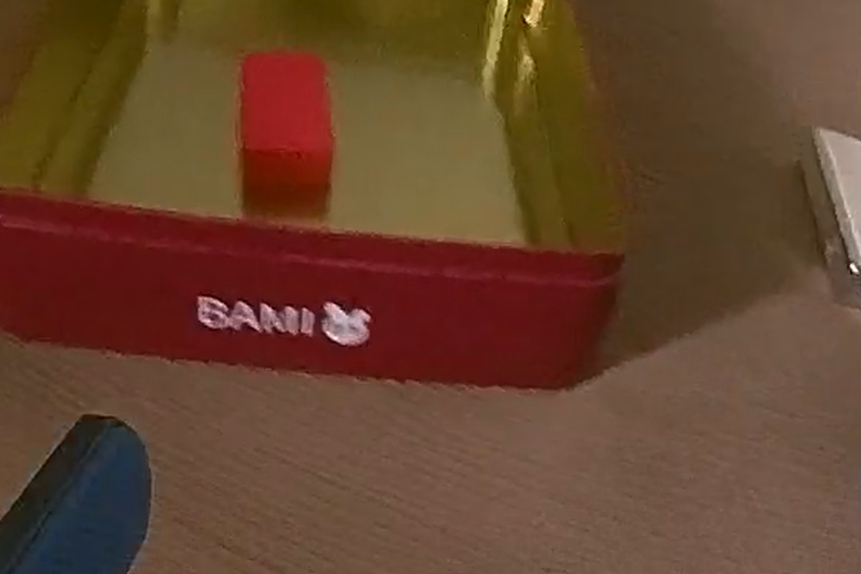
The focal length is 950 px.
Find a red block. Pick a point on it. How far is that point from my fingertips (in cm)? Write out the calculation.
Where the fingertips would meet: pixel (508, 406), depth ≈ 13.1 cm
Red block: pixel (283, 92), depth ≈ 32.8 cm
Ahead = object depth − fingertip depth = 32.8 − 13.1 = 19.7 cm
Right of the fingertips ≈ -8.0 cm
Down from the fingertips ≈ -5.9 cm
Total distance = √(ahead² + right² + down²) = √(19.7² + (-8.0)² + (-5.9)²) = 22.1 cm
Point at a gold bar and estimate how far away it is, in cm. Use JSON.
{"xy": [854, 223], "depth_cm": 34.2}
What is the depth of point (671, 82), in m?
0.421
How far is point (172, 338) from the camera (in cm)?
24.1
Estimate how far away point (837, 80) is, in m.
0.459
